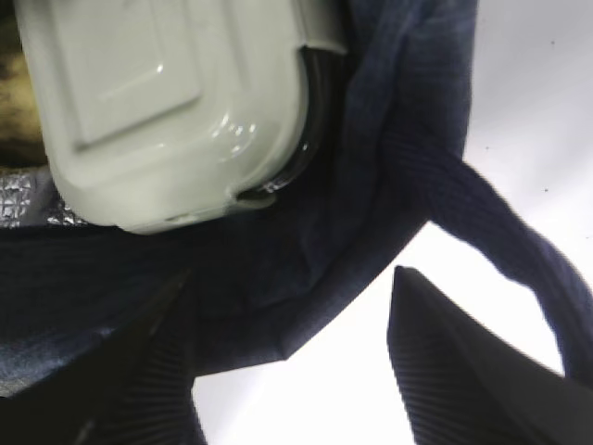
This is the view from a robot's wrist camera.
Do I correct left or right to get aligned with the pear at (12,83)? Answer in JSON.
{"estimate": "left"}
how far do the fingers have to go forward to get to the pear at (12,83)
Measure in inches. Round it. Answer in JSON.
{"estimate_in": 3}
